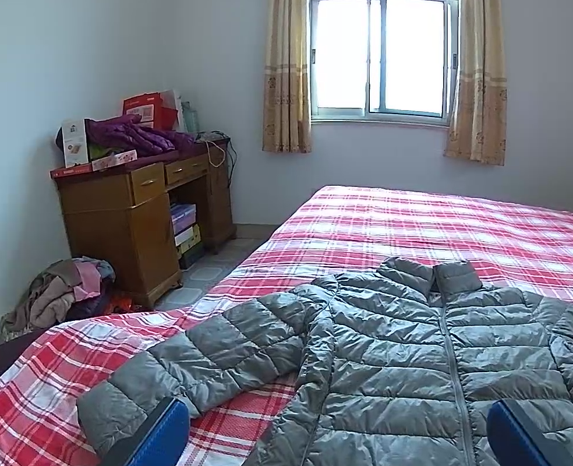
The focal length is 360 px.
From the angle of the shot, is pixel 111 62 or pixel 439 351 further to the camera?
pixel 111 62

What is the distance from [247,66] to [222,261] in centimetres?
136.7

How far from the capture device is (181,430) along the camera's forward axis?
0.103 metres

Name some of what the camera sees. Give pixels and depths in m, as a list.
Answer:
- grey padded jacket (392, 438): 0.314 m

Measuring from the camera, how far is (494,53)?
177.1 centimetres

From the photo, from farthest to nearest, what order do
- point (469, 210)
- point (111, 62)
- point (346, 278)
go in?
point (111, 62) → point (469, 210) → point (346, 278)

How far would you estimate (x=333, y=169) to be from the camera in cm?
239.7

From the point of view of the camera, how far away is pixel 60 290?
4.614 ft

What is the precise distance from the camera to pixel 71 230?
174.3 cm

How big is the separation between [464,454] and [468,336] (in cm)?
22.2

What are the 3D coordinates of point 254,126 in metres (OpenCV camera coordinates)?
(-0.234, -0.750, 2.452)

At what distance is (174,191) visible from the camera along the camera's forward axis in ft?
7.422

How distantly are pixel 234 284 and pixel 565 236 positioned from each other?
3.602 feet

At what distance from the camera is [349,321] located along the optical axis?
19.86 inches

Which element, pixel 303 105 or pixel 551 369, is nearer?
pixel 551 369

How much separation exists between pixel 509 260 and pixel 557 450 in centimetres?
87.6

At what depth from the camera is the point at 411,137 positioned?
86.71 inches

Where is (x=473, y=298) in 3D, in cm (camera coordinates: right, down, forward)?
(33.2, 10.9, 57.2)
